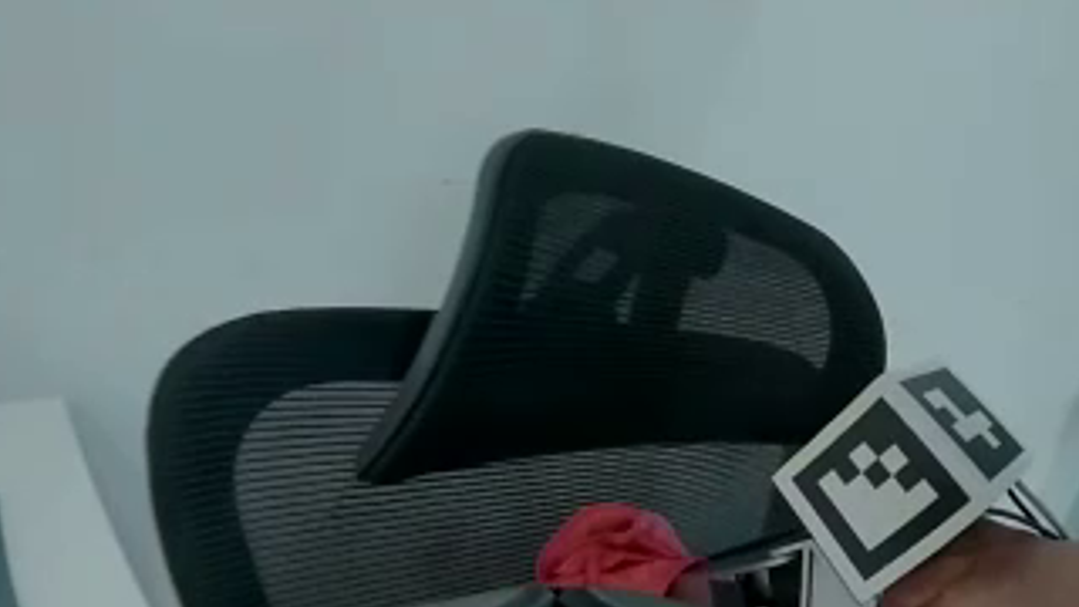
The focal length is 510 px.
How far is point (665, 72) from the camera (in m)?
0.559
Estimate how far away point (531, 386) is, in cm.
23.9
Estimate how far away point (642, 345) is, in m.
0.289
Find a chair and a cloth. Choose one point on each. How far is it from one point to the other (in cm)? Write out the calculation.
Chair: at (615, 335), depth ≈ 27.3 cm
Cloth: at (622, 551), depth ≈ 28.3 cm
Gap in the image plane ≈ 12.7 cm
Depth gap = 28.3 - 27.3 = 1.0 cm
Straight-line distance = √(gap in the image plane² + depth gap²) = √(12.7² + 1.0²) = 12.7 cm
